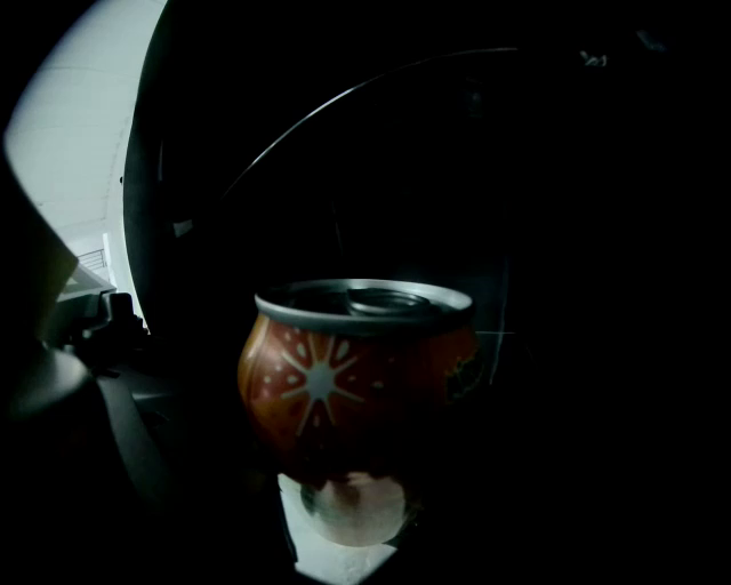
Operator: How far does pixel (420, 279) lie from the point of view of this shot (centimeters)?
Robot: roughly 26.8 centimeters
